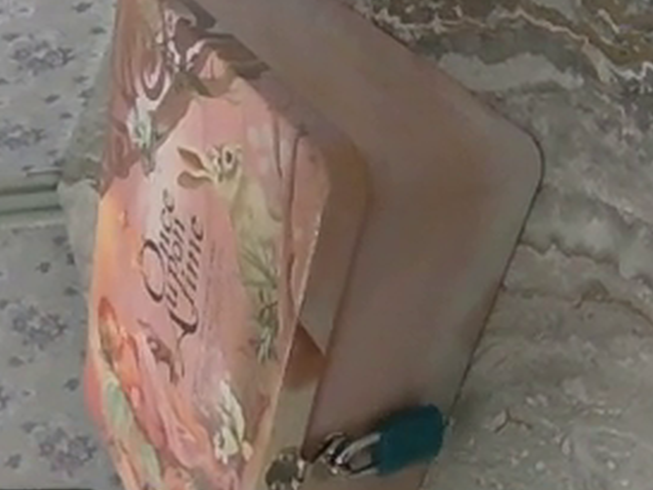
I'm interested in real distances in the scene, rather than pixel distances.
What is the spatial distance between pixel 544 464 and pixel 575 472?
1.4 centimetres

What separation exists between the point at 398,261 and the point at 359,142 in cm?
4.2

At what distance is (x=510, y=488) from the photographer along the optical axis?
349 millimetres

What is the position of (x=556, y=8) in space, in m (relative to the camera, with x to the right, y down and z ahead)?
(0.070, -0.073, 0.308)

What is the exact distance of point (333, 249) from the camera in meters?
0.28

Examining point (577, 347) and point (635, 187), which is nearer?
point (635, 187)

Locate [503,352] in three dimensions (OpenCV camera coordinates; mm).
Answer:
(62, 39, 345)

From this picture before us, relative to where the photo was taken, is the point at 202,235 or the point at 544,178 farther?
the point at 202,235

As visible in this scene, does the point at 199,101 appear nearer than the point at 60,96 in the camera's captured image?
Yes

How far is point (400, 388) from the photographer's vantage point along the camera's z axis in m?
0.34

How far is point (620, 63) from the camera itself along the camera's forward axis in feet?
0.95

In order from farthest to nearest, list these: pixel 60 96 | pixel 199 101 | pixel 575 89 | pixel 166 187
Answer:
pixel 60 96
pixel 166 187
pixel 199 101
pixel 575 89

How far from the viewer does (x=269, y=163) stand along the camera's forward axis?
297mm

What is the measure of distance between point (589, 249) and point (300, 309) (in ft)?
0.30

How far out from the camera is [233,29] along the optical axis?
13.45 inches

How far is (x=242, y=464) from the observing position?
341mm

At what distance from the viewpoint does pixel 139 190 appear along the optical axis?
398mm

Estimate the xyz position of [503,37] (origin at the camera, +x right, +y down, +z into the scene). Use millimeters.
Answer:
(58, -69, 328)

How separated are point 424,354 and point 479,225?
5.3 cm

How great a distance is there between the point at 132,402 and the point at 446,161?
21.0 centimetres

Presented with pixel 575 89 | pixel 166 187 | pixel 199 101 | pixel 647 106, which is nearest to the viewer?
pixel 647 106

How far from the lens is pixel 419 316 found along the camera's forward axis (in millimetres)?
326

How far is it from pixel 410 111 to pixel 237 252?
0.243 ft
